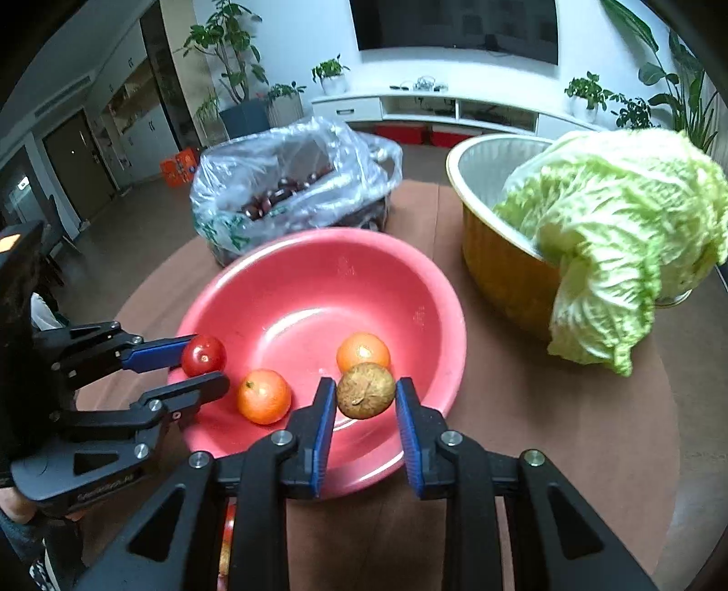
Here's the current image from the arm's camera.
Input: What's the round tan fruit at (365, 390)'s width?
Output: About 1.0 inches.
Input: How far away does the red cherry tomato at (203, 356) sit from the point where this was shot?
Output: About 5.6 inches.
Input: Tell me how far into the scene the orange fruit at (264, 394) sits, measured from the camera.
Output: About 6.6 inches.
